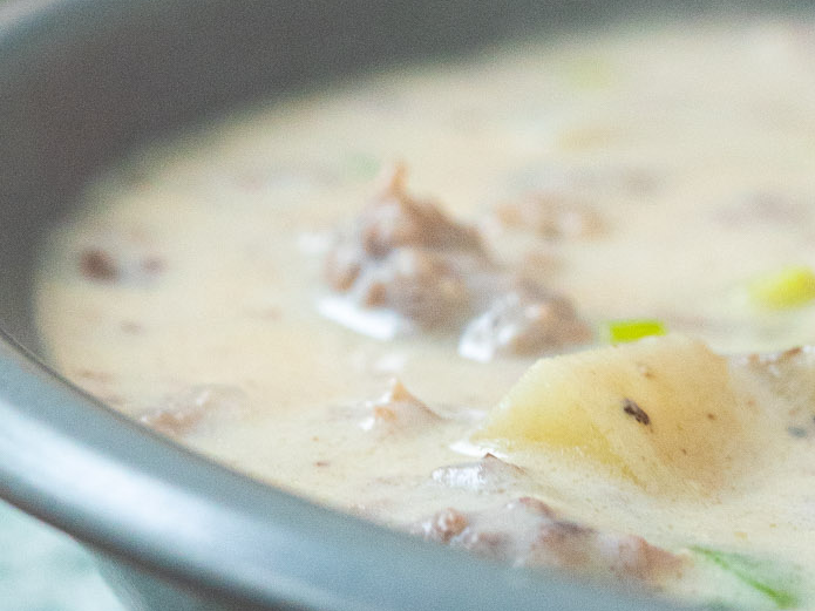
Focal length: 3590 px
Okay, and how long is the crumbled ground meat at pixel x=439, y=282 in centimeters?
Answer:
~1.9 cm
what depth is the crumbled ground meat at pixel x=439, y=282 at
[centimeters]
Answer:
~25.6 cm
